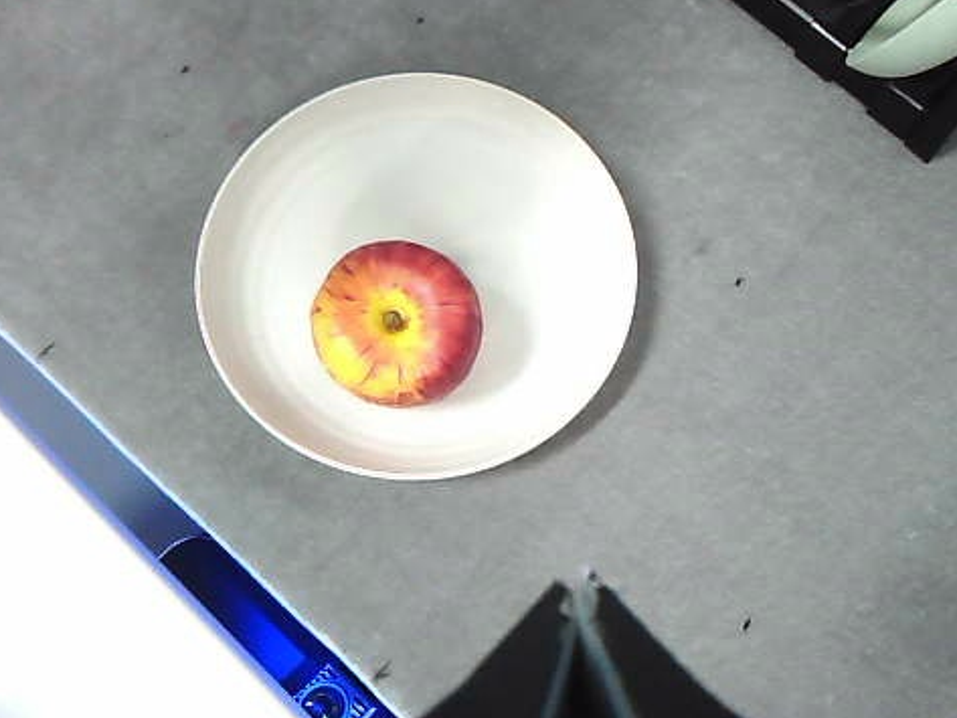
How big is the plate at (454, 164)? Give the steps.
True size ≈ 20.0 cm
Edges: (197, 276), (636, 276)
Size in the image = 636 - 197 = 439 px
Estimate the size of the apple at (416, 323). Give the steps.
True size ≈ 6.8 cm
Edges: (312, 323), (480, 323)
Size in the image = 480 - 312 = 168 px
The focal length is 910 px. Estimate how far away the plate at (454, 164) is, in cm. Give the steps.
Depth = focal length × true size / size in the image = 910 × 20.0 / 439 = 41.5 cm
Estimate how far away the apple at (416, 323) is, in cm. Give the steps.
Depth = focal length × true size / size in the image = 910 × 6.8 / 168 = 36.8 cm
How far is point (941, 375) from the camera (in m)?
0.437
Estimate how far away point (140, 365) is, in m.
0.428
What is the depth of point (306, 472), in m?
0.418
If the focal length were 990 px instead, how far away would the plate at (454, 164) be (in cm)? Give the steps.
Depth = focal length × true size / size in the image = 990 × 20.0 / 439 = 45.1 cm
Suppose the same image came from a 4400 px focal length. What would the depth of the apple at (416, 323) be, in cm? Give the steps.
Depth = focal length × true size / size in the image = 4400 × 6.8 / 168 = 178.1 cm
